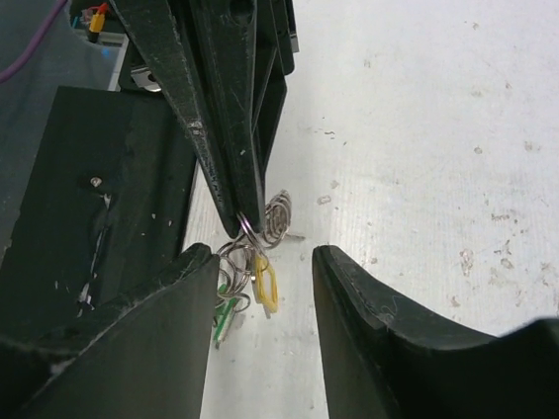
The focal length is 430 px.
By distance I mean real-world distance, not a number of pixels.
[INFO] straight-line distance the spot at (352, 206) to the spot at (357, 135): 0.065 meters
[INFO] estimated depth of the spot at (352, 206): 0.357 meters
[INFO] the spot at (169, 11) distance to camera: 0.138 meters
[INFO] distant one of the spot at (483, 78), the spot at (230, 345): The spot at (483, 78)
[INFO] the spot at (167, 234) distance from lens: 0.343 meters
[INFO] the spot at (225, 18) or the spot at (357, 135) in front: The spot at (225, 18)
[INFO] true distance the spot at (225, 18) to the spot at (169, 11): 0.018 meters
